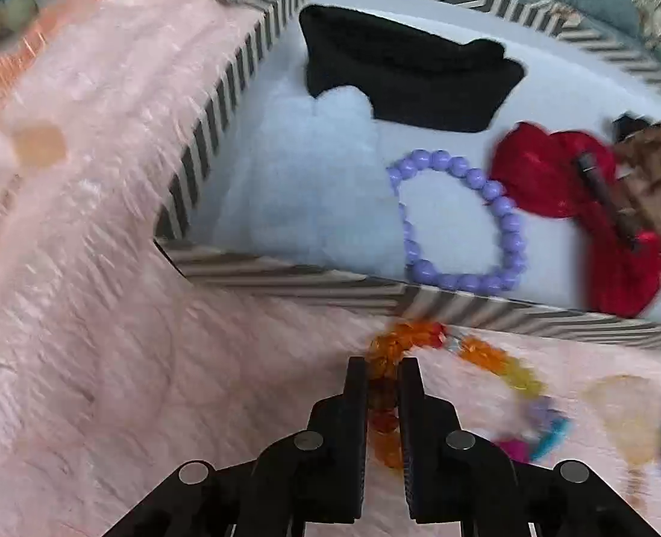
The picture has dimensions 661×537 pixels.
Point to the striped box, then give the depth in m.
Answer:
[288,274], 0.109 m

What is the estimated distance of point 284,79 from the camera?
7.27 inches

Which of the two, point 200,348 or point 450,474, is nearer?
point 450,474

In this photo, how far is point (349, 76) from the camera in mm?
148

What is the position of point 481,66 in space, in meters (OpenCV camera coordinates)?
(0.065, -0.092, 0.140)

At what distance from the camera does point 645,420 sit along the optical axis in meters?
0.112

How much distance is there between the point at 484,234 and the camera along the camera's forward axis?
147 millimetres

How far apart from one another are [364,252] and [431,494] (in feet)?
0.224

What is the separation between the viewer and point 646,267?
12.4 cm

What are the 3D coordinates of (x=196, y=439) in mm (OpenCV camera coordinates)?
(-47, 56, 110)

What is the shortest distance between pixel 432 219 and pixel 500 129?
0.250 feet

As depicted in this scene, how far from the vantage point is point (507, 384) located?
12.1cm

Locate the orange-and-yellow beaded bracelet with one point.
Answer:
[481, 355]

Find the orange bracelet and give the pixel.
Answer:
(385,346)

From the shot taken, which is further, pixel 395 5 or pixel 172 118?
pixel 395 5

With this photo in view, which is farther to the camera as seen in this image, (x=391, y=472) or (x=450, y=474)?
(x=391, y=472)

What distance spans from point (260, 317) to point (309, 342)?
0.020 metres

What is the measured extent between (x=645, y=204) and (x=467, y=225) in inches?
4.14

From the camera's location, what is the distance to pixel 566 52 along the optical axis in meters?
0.205

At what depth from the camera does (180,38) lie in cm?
21.3
